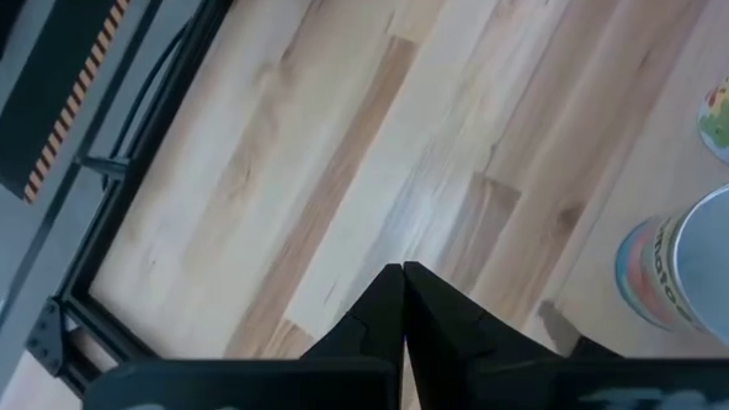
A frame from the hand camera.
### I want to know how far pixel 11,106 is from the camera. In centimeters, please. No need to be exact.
~210 centimeters

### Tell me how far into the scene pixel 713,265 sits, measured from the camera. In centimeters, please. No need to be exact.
~15 centimeters

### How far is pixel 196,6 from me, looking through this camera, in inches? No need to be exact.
~17 inches

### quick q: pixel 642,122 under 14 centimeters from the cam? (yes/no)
No

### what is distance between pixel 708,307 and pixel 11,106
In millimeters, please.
~2858 millimeters

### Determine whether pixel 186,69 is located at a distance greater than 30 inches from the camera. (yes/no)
No

